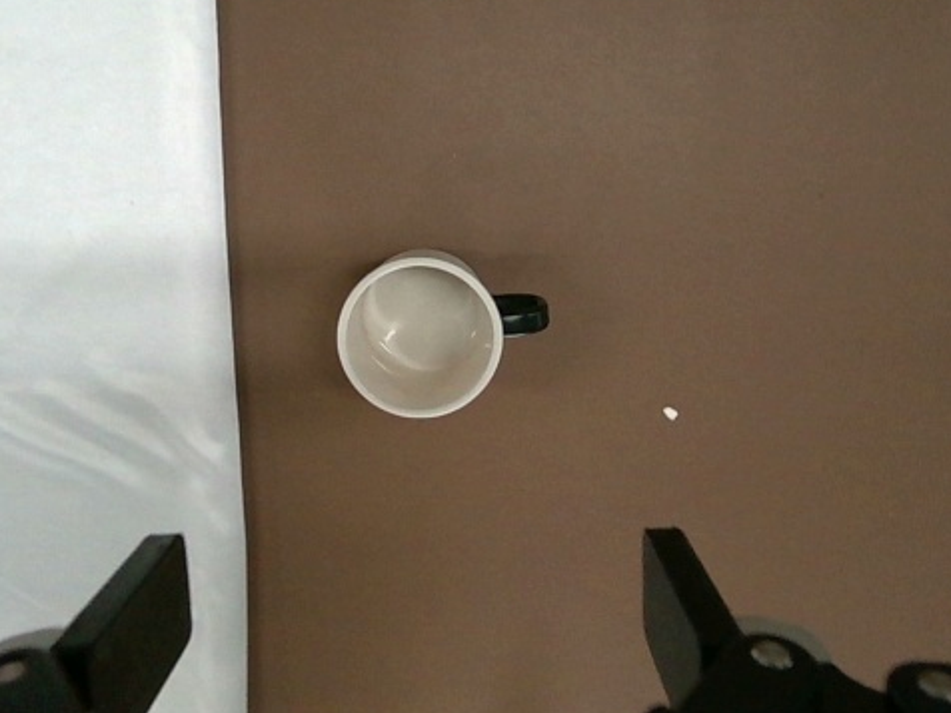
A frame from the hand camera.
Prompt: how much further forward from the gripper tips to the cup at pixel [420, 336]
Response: Around 14.4 inches

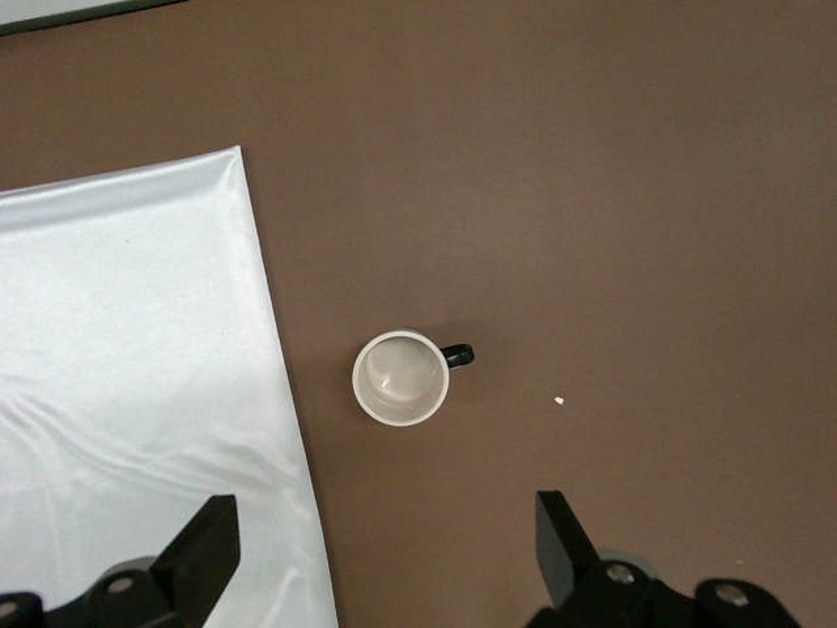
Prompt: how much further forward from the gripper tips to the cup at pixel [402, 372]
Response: Around 16.4 inches

